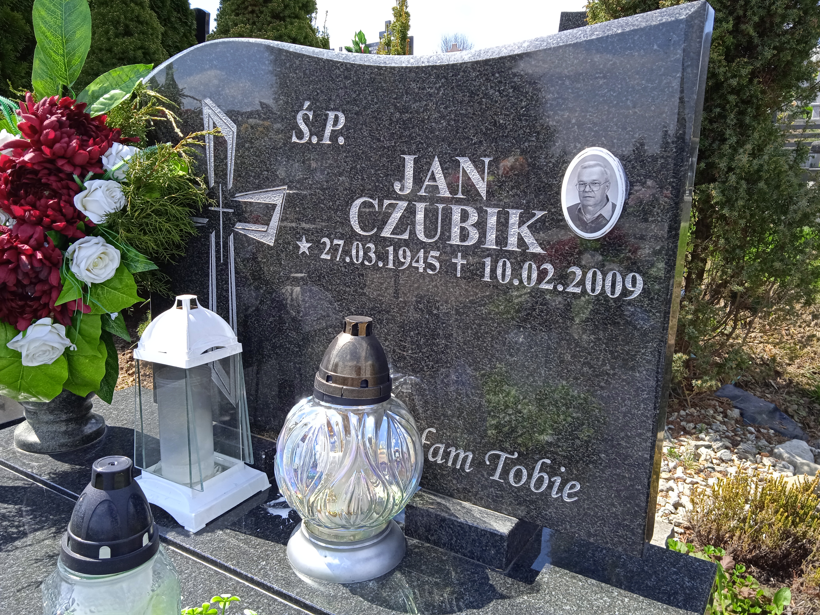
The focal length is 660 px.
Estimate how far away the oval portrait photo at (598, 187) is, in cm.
83.8
